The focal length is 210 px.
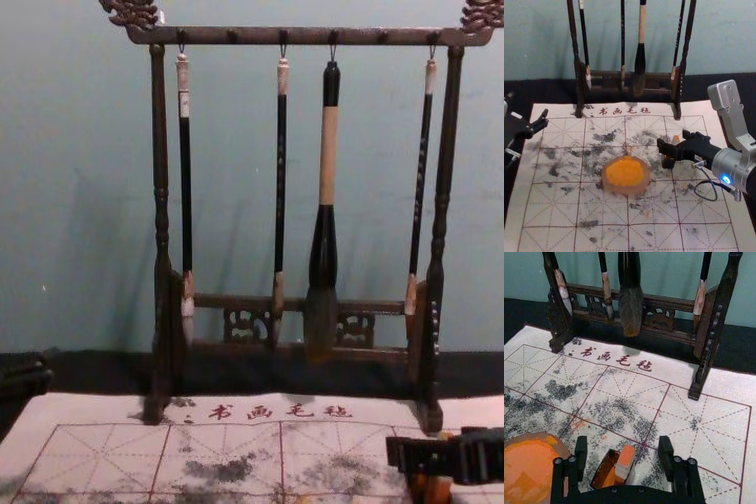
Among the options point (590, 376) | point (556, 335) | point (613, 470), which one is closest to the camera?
point (613, 470)

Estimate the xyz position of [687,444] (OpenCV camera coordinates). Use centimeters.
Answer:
(6.3, 7.4, 23.4)

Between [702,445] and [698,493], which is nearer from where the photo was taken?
[698,493]

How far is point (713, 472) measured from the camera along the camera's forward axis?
214mm

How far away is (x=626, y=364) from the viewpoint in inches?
12.85

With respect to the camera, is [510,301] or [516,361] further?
[510,301]

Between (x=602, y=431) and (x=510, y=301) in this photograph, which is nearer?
(x=602, y=431)

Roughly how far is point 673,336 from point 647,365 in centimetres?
6.3

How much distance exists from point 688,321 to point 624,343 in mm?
125

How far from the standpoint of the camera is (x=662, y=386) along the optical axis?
0.958 feet

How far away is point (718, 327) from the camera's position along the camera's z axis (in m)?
0.229

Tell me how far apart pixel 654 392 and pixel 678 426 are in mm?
59

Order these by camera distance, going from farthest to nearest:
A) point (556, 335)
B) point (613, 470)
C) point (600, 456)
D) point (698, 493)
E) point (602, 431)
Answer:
1. point (556, 335)
2. point (602, 431)
3. point (600, 456)
4. point (613, 470)
5. point (698, 493)

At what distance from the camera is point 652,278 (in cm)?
37.1

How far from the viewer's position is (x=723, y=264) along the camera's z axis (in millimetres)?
317

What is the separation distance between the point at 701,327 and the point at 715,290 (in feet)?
0.146

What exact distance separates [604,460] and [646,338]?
236mm

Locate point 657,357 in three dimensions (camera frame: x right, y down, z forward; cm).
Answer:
(4.2, -3.3, 33.2)

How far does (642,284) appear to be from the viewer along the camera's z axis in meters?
0.384

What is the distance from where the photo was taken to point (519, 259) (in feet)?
1.493

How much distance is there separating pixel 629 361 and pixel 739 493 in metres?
0.212

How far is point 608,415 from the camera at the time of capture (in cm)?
26.9

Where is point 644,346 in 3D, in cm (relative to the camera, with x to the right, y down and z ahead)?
(2.5, -5.3, 35.1)
